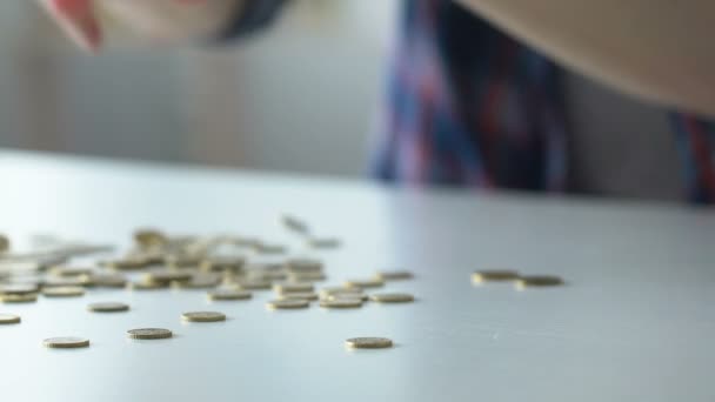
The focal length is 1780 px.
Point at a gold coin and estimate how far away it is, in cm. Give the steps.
Position in the image: (538, 281)
Opposite edges: (515, 283), (562, 280)
Span in the image = √((562 − 515)² + (283 − 280)²) = 47 px
Physical span ≈ 2.2 cm
Distance from the camera = focal length × physical span / span in the image = 1780 × 2.2 / 47 = 83.3 cm
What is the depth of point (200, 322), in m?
0.722
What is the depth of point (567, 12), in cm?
73.2
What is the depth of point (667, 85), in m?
0.773
